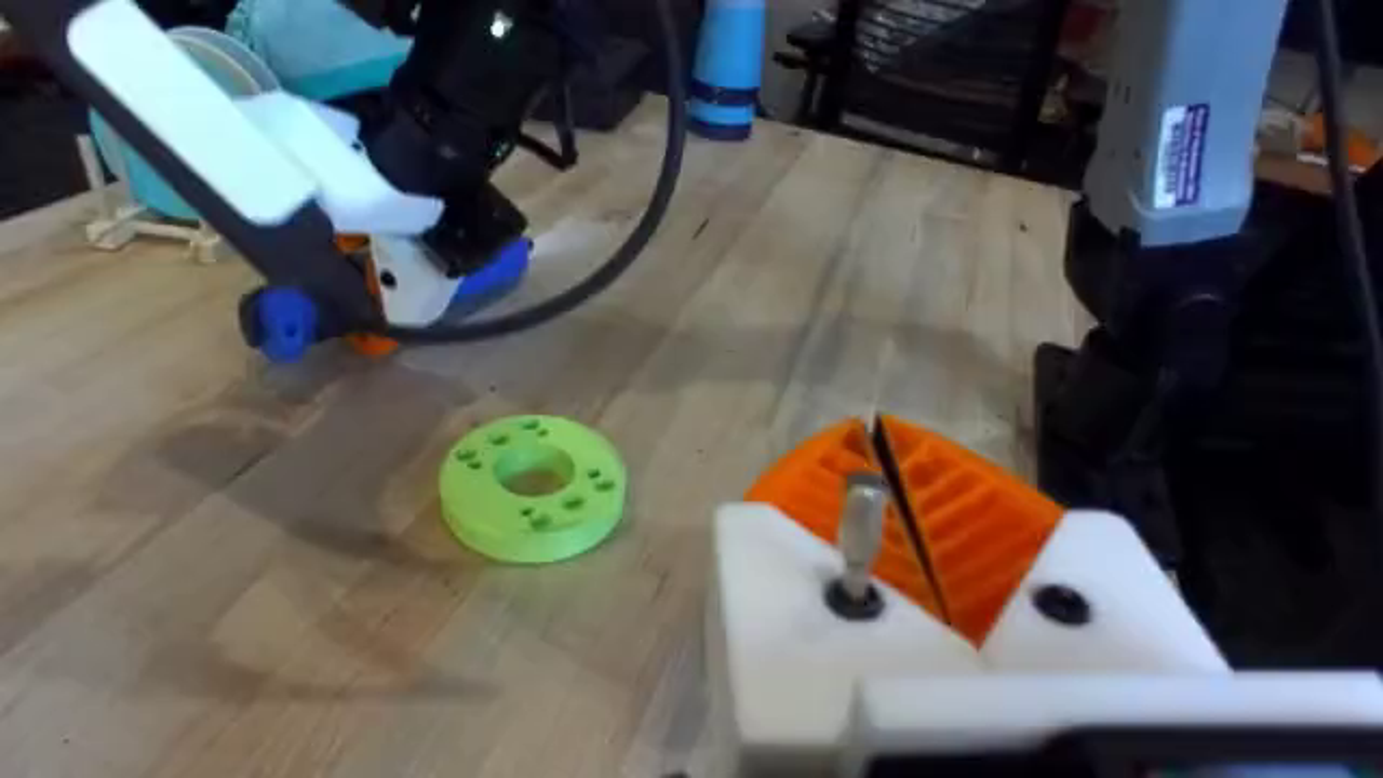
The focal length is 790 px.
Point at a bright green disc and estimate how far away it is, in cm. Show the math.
Pixel: (534, 485)
Edge pixels: (441, 489), (625, 489)
Size in the image = 625 - 441 = 184 px
Physical size ~ 8.5 cm
Distance = focal length * physical size / size in the image = 790 * 8.5 / 184 = 36.5 cm
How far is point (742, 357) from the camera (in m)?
0.518
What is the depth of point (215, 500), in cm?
36.5
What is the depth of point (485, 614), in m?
0.333
